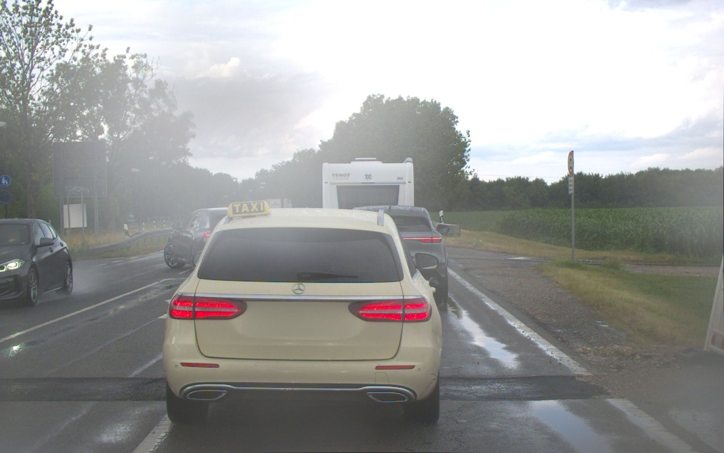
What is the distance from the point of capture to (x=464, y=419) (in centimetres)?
921

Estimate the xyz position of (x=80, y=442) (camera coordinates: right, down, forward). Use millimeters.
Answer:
(-1809, 1425, 8390)

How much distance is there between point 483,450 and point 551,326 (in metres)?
9.52

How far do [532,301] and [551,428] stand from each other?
1248 cm

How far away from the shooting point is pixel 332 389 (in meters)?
7.64

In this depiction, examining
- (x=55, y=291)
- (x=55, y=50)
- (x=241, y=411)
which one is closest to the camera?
(x=241, y=411)

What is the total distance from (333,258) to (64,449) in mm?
2101

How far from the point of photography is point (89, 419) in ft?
29.8

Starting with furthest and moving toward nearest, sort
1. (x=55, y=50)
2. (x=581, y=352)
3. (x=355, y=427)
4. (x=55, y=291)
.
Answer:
(x=55, y=50) > (x=55, y=291) > (x=581, y=352) > (x=355, y=427)

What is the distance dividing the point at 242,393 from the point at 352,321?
78 cm

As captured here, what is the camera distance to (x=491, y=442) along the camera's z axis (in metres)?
8.31

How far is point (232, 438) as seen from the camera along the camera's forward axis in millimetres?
7732

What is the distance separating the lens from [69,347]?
13777mm

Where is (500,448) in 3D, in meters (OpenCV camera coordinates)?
(0.87, 1.39, 7.96)

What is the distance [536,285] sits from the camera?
25649 millimetres

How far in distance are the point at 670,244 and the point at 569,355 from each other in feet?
114

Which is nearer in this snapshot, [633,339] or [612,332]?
[633,339]

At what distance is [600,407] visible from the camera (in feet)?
31.8

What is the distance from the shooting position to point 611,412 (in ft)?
31.0

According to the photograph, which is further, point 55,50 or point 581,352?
point 55,50

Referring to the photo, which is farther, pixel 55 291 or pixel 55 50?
pixel 55 50

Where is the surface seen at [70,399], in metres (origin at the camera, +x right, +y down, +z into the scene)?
(-2.27, 1.38, 10.13)

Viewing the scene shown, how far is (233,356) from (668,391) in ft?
14.2
